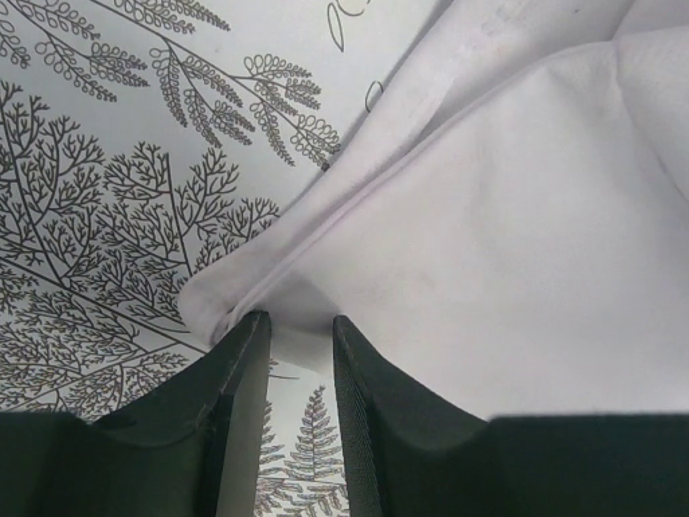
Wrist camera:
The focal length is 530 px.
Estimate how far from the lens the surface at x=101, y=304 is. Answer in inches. The surface at x=101, y=304 sits about 5.3 in away.
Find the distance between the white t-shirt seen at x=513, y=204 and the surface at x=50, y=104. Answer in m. I'd say 0.124 m.
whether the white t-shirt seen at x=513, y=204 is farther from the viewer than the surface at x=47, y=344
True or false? True.
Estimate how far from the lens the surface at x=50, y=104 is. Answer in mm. It's about 109 mm away.
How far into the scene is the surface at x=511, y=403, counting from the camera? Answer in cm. That's 19.9 cm.
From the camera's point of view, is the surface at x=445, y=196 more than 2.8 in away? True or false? True.
